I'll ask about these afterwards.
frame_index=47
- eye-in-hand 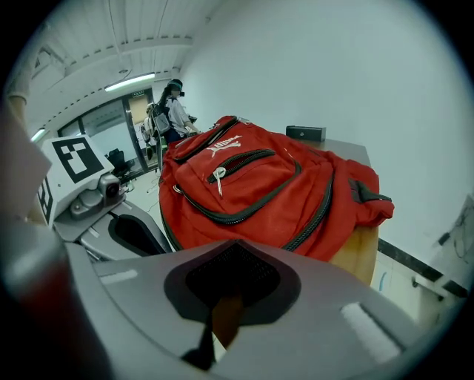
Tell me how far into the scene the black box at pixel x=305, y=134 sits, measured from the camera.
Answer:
58.0 cm.
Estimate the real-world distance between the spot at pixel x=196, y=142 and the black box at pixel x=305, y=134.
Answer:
64.7 cm.
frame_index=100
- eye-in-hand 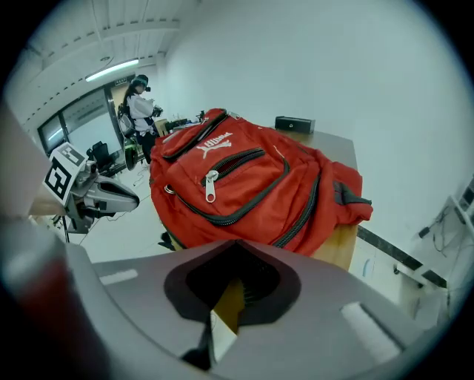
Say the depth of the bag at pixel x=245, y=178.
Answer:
16.4 cm.
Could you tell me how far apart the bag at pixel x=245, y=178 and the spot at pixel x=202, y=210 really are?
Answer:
7.7 cm.
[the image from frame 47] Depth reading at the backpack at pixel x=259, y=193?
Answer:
14.9 cm.
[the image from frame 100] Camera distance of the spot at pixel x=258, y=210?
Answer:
14.8 cm.
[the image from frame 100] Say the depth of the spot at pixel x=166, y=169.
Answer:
21.8 cm.
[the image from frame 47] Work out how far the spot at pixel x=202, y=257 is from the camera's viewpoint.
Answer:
6.6 cm.
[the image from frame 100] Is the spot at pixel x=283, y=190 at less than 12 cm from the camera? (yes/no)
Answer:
No.
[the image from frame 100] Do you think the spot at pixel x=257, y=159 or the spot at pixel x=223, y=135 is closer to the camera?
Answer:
The spot at pixel x=257, y=159.
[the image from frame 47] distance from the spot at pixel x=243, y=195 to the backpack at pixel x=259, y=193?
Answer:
2.2 cm.
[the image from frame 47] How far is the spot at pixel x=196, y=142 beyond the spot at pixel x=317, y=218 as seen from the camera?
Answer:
15.2 cm.
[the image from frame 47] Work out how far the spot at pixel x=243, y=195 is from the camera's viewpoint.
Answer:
14.4 cm.
